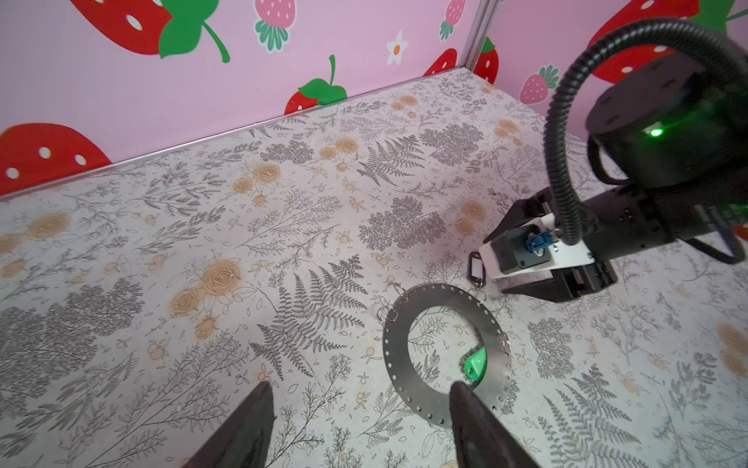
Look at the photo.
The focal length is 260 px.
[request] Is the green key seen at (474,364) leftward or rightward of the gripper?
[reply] right
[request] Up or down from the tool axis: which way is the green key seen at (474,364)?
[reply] down
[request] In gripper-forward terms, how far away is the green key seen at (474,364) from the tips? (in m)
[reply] 0.133m
